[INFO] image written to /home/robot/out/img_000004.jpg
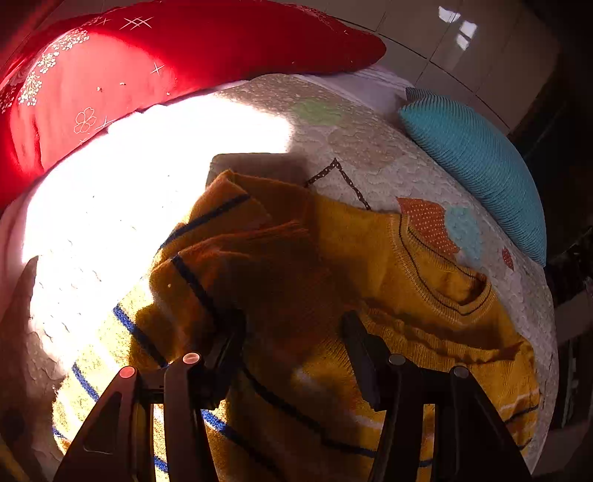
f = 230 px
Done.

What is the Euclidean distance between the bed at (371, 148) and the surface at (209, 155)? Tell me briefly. 19.2 centimetres or so.
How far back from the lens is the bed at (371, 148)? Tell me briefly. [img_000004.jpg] Estimated at 25.2 centimetres.
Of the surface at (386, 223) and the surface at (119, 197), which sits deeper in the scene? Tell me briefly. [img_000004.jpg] That's the surface at (386, 223).
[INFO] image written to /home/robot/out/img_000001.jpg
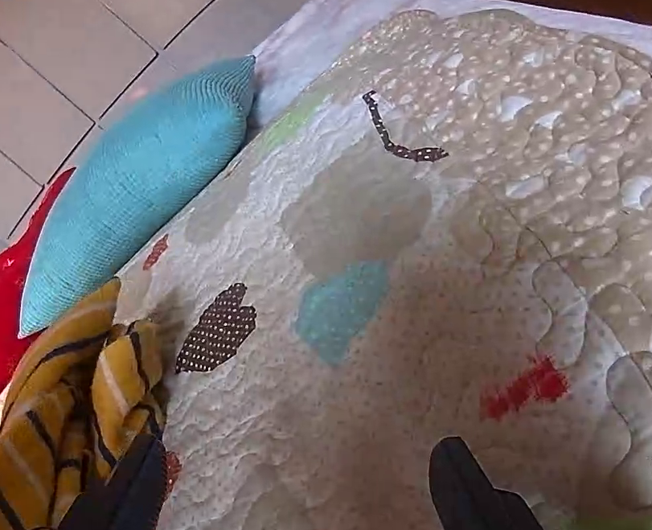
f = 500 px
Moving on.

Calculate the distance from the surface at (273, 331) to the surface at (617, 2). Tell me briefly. Somewhere around 166.1 centimetres.
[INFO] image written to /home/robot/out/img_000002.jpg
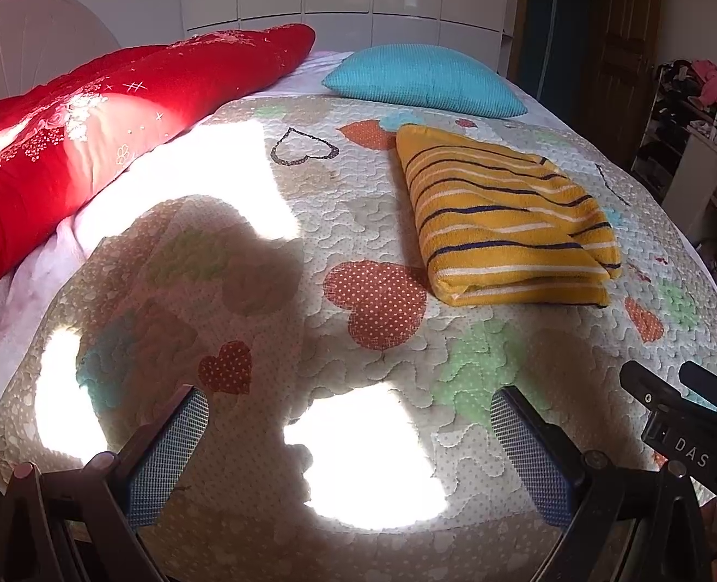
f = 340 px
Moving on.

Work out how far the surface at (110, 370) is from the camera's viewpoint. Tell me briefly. I'd estimate 19.8 centimetres.
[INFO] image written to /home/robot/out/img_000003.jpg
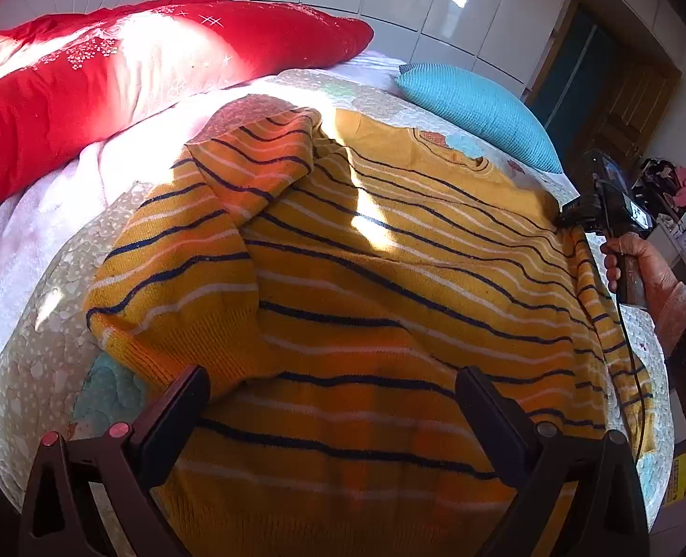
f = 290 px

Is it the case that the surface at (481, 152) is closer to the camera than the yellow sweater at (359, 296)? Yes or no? no
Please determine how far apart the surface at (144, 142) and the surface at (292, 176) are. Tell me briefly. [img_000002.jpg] About 29.5 centimetres apart.
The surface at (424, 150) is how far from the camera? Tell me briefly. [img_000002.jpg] 35.1 centimetres or so.
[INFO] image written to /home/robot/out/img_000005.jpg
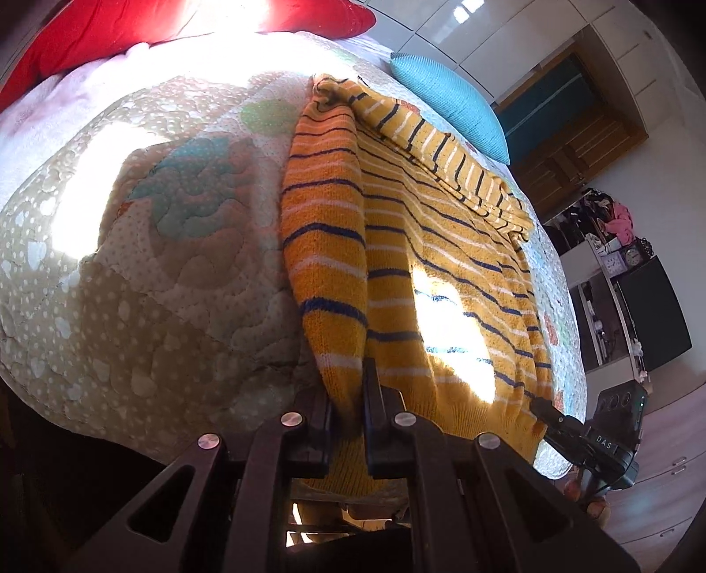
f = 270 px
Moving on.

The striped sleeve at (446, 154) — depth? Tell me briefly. Depth: 30.9 centimetres.
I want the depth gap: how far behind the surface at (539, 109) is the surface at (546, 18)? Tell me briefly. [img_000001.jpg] 3.5 centimetres, approximately.
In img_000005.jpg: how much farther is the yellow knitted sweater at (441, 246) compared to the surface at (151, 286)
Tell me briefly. The yellow knitted sweater at (441, 246) is 13.7 centimetres farther back.
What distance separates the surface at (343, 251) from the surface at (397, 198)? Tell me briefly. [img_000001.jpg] 3.8 centimetres or so.
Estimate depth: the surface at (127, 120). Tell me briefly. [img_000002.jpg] Roughly 38.3 centimetres.
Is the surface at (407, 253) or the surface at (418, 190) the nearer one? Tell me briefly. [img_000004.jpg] It's the surface at (407, 253).
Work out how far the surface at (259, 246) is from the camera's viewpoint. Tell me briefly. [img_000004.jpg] That's 12.8 centimetres.
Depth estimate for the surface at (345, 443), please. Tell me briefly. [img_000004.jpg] It's roughly 9.1 centimetres from the lens.
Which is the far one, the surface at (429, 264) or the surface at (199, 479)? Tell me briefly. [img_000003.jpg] I'd go with the surface at (429, 264).
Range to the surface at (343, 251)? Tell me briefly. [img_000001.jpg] 24.9 centimetres, roughly.
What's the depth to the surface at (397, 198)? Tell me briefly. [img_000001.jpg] Roughly 24.2 centimetres from the viewpoint.
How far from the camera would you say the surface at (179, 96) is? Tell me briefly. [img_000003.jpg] Depth: 30.5 centimetres.
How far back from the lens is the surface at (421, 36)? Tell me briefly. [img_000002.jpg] 163.4 centimetres from the camera.
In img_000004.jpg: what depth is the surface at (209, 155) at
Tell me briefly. Depth: 19.0 centimetres.
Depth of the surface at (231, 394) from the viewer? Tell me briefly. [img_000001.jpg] Its depth is about 24.1 centimetres.
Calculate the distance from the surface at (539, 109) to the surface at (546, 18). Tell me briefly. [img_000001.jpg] They're about 8.5 centimetres apart.
